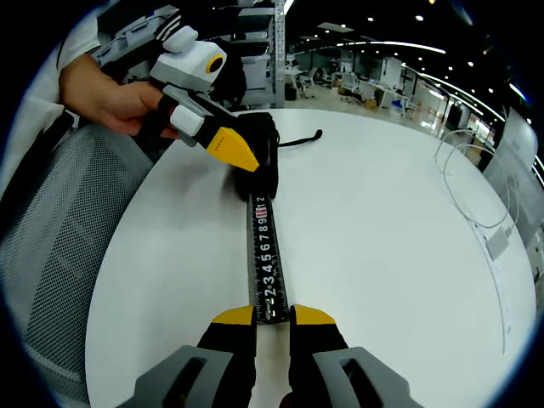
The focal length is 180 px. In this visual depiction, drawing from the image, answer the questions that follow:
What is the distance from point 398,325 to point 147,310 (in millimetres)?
221

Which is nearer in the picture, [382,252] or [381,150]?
[382,252]

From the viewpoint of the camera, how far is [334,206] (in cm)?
19.7

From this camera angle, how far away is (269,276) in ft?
0.405

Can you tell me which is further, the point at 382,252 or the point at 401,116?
the point at 401,116

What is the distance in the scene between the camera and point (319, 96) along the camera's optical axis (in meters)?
3.255

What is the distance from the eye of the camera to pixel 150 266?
5.67 inches

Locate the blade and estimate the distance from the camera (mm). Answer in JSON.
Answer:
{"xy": [263, 255], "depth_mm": 135}

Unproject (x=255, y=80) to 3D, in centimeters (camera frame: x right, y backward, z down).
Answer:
(-12.3, -89.7, -86.5)

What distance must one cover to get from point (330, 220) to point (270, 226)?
0.068m

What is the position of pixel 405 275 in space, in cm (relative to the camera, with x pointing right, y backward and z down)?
(12.9, -13.7, 5.8)

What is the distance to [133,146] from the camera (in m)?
0.239

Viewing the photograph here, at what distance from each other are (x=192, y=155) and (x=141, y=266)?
0.209 m

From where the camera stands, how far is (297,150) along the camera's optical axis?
0.278 m

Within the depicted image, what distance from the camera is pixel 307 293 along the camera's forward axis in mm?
134

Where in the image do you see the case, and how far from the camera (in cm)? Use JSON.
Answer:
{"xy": [259, 140], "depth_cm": 16.8}

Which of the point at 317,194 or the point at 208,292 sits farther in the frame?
the point at 317,194

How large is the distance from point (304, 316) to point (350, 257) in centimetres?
8.9

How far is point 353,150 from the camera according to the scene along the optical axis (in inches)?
11.29
